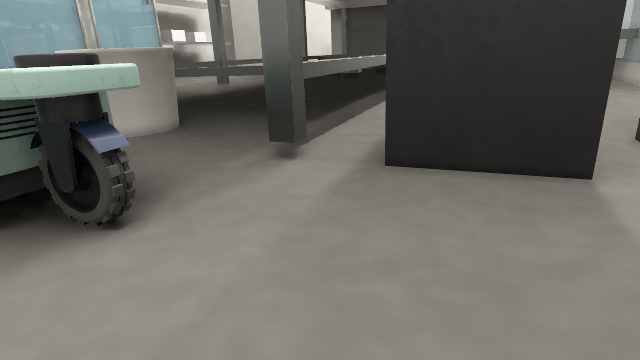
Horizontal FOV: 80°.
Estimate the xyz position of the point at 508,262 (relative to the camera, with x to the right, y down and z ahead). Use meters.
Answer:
(0.217, 0.095, 0.438)

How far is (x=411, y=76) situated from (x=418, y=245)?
39.4 centimetres

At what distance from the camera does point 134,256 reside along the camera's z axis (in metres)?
0.488

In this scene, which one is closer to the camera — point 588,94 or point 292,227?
point 292,227

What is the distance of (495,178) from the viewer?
718mm

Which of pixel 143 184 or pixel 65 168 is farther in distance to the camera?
pixel 143 184

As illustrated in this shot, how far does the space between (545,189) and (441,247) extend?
11.84 inches

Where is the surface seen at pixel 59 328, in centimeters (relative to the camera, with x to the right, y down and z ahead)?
(-24.7, 14.1, 36.1)

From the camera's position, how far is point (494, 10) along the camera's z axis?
0.663m

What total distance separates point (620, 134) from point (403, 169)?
2.196 ft

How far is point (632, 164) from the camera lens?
76.4 centimetres

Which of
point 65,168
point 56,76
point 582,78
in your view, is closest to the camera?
point 56,76

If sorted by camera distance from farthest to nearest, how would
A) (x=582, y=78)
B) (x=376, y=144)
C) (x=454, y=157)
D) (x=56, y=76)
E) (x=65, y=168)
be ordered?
(x=376, y=144)
(x=454, y=157)
(x=582, y=78)
(x=65, y=168)
(x=56, y=76)

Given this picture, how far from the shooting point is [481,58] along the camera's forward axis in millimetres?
693

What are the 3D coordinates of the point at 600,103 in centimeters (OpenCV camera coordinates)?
(47.8, -13.0, 64.7)

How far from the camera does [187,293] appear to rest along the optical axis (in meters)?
0.406

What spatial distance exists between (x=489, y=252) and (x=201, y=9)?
6.882 meters

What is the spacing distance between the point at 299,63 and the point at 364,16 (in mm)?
5058

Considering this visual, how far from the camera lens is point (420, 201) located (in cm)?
62.5

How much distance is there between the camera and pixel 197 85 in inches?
143.59

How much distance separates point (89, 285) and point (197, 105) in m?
1.762

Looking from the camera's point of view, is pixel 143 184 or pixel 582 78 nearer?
pixel 582 78

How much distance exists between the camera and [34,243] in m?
0.537
